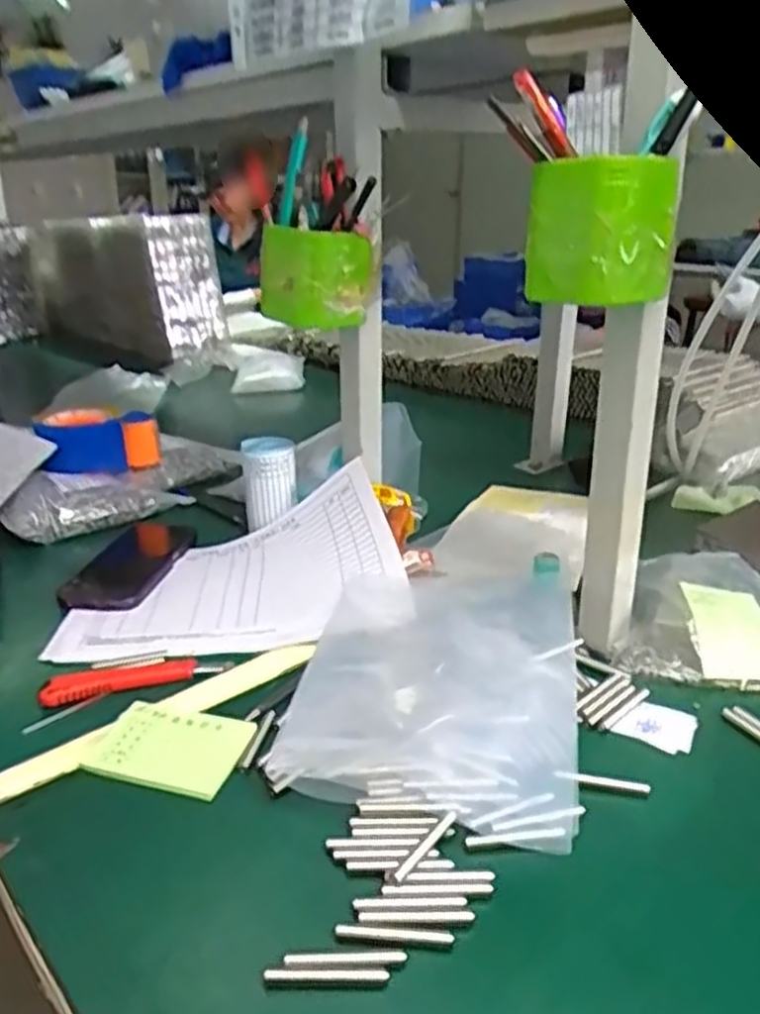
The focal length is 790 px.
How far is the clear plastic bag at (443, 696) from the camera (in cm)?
59.1
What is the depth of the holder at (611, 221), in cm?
49.0
